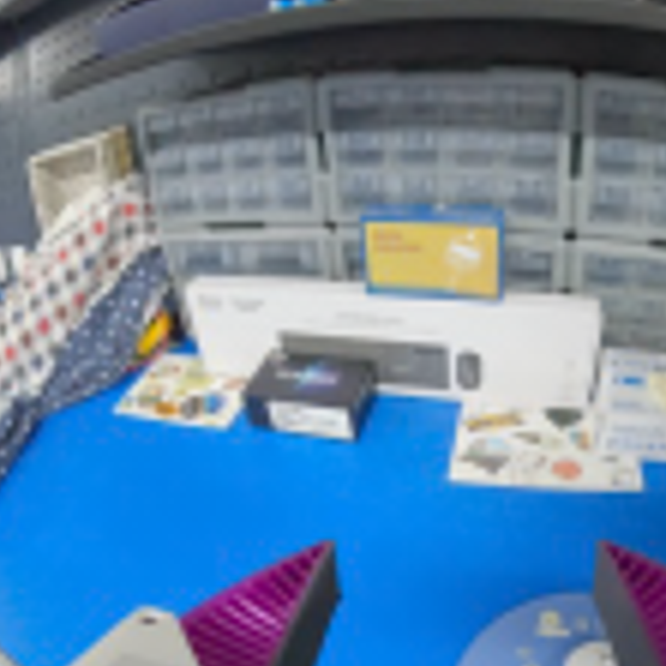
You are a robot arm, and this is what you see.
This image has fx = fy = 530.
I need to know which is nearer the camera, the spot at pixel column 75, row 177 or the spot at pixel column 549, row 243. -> The spot at pixel column 549, row 243
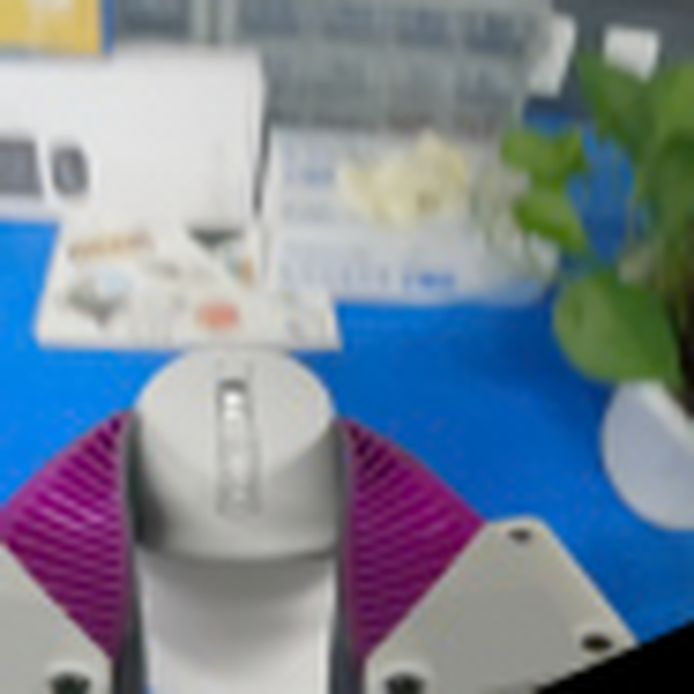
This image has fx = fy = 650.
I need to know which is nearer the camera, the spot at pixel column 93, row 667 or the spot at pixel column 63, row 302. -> The spot at pixel column 93, row 667
